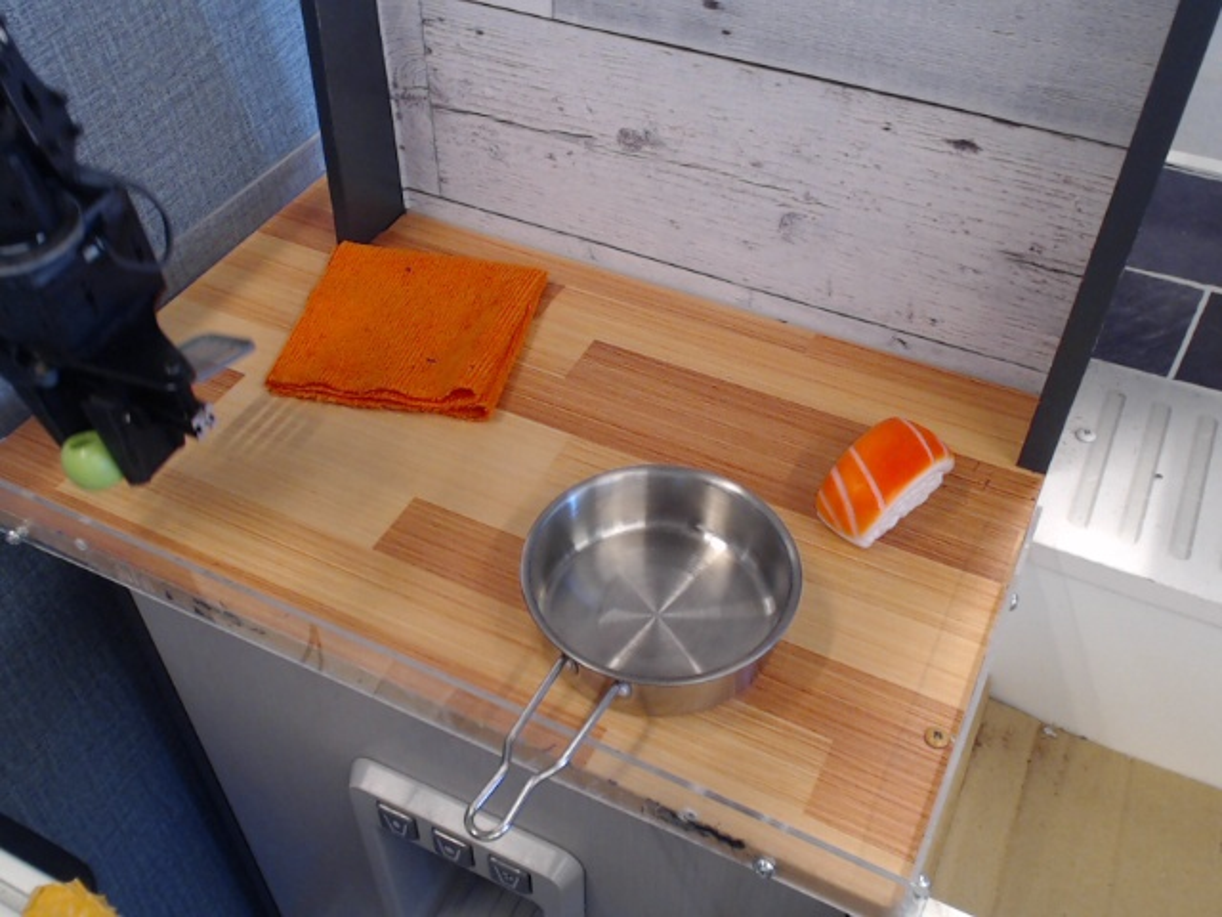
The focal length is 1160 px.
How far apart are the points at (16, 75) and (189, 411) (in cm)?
11.8
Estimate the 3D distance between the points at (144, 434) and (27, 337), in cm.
4.9
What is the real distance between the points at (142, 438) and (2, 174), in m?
0.11
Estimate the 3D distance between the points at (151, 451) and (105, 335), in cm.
5.4
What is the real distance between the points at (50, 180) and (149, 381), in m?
0.07
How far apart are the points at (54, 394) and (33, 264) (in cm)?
8.2
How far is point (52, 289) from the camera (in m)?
0.36
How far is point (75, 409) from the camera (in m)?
0.43
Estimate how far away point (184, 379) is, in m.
0.38
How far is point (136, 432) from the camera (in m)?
0.40
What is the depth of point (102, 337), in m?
0.39
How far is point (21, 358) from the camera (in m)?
0.41
